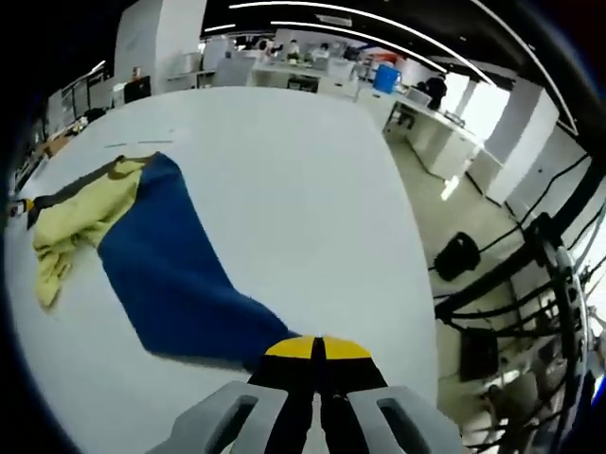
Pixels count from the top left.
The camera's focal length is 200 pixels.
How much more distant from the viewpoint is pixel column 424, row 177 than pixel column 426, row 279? About 1.959 m
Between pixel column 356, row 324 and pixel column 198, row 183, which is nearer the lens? Pixel column 356, row 324
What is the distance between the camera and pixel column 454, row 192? About 2.183 m
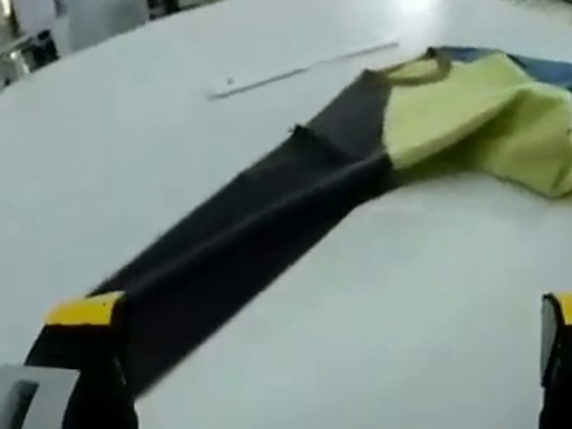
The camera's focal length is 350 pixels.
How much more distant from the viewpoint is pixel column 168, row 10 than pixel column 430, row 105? About 3.351 m
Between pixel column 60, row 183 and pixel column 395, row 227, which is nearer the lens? Pixel column 395, row 227
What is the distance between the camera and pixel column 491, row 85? About 0.340 m
